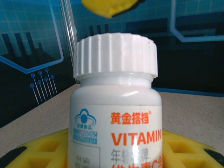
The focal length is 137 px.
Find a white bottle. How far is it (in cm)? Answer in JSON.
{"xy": [116, 105], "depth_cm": 4.5}
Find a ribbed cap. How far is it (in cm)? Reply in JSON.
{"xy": [116, 54], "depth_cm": 4.9}
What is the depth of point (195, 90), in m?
0.580
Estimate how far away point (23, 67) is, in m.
0.542
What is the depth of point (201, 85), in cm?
56.3
